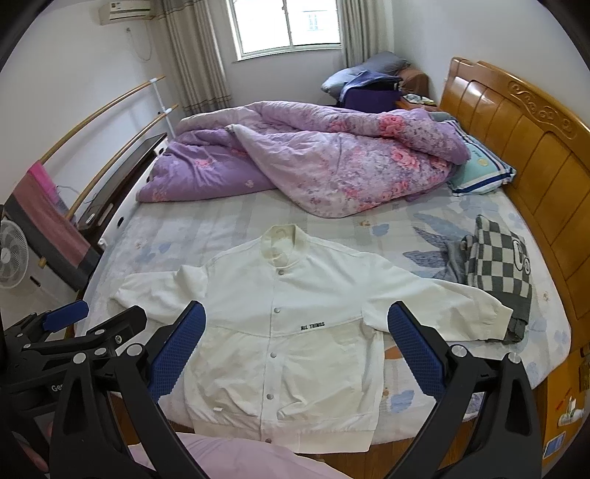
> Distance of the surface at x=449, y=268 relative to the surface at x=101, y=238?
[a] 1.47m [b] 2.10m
b
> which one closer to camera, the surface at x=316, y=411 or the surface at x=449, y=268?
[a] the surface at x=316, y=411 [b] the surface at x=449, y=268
a
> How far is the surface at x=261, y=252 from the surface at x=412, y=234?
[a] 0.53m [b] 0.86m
a
